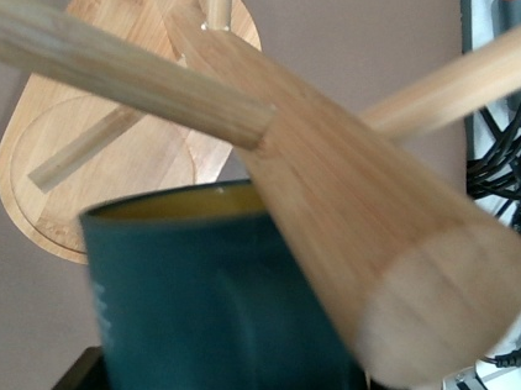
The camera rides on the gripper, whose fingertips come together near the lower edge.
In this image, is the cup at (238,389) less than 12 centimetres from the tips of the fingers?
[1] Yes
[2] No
1
